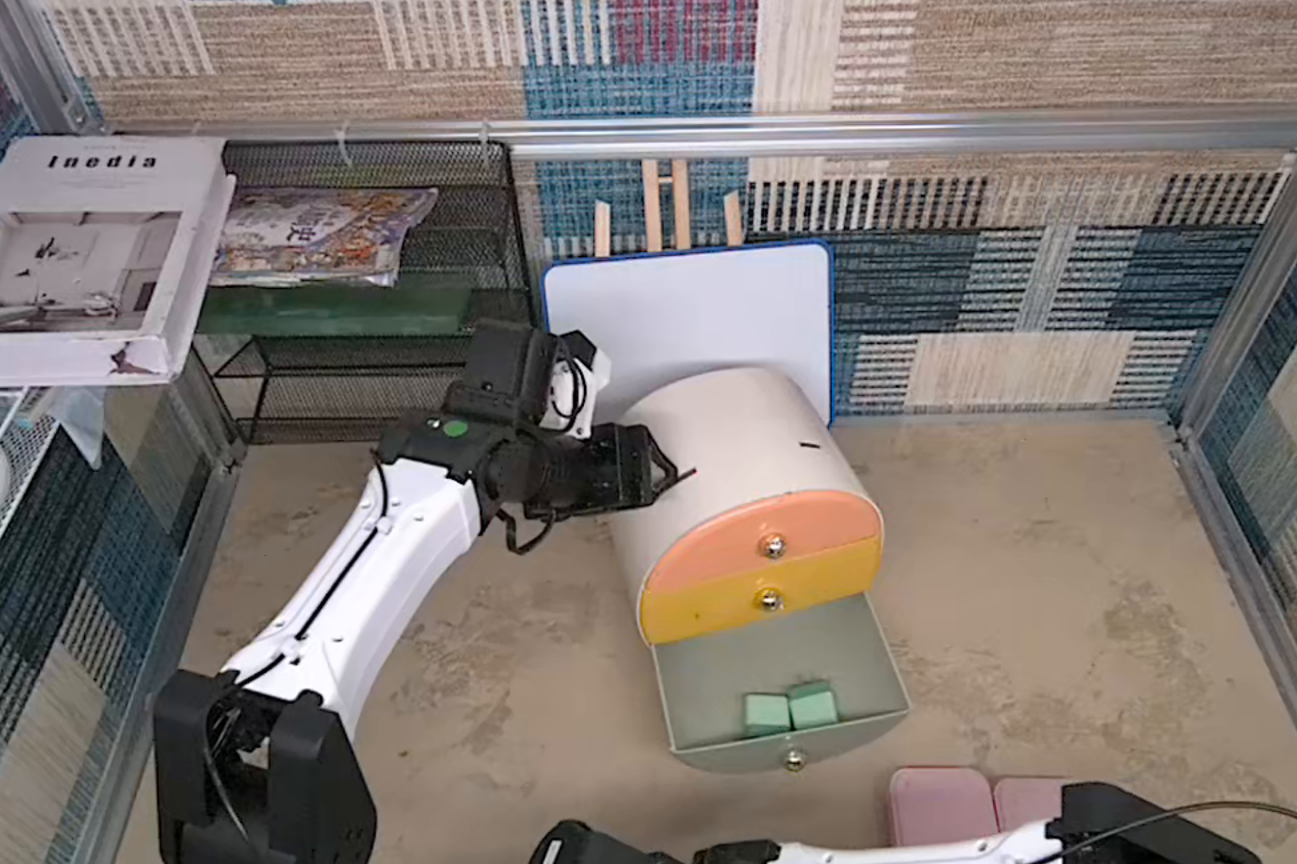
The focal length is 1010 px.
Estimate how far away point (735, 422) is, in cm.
92.4
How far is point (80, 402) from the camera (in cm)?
79.2
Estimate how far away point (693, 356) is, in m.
1.098
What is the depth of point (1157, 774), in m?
0.945
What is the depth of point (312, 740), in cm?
48.1
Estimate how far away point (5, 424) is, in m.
0.707
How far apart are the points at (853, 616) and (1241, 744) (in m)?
0.399
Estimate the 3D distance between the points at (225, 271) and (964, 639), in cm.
76.9
